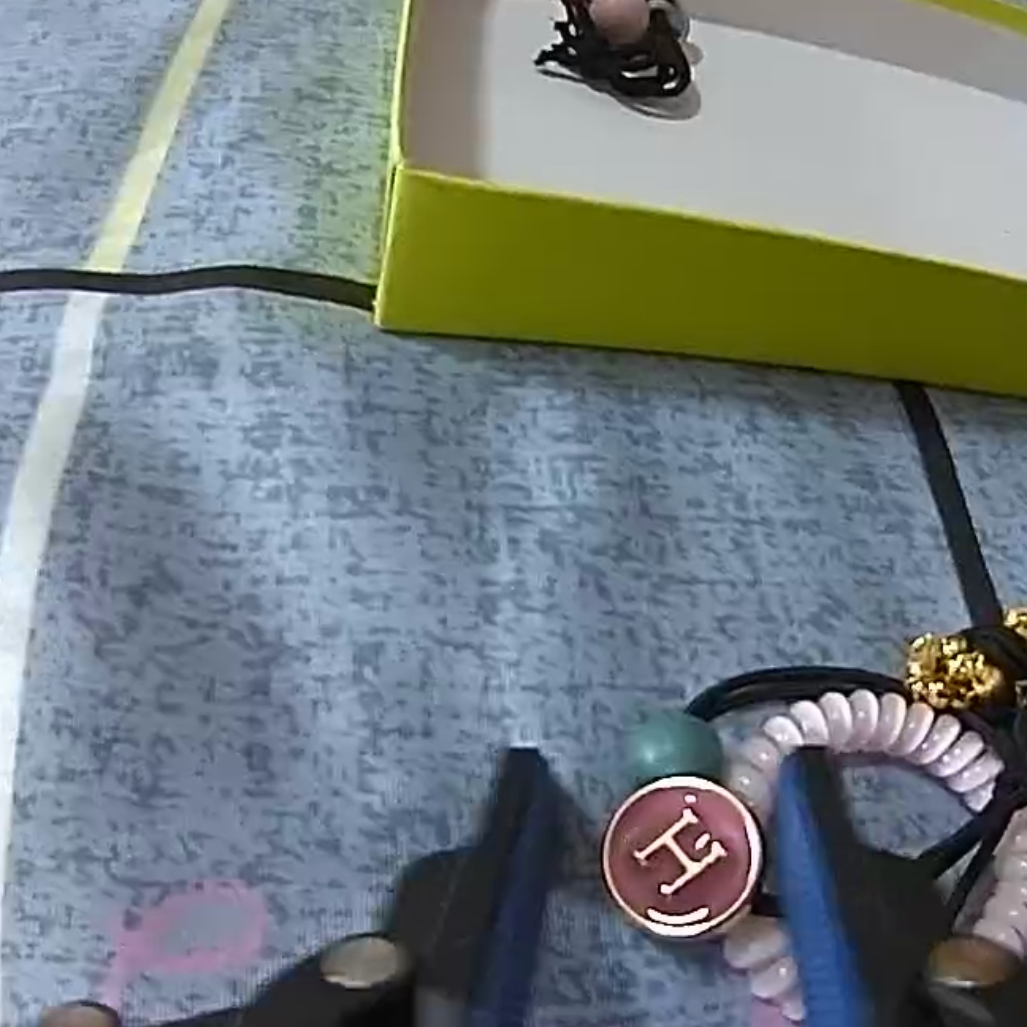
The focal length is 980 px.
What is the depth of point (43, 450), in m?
0.13
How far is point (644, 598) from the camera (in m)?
0.15
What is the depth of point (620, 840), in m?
0.12
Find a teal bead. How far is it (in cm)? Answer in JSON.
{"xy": [661, 747], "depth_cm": 12.7}
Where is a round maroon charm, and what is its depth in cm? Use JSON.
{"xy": [679, 847], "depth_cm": 11.6}
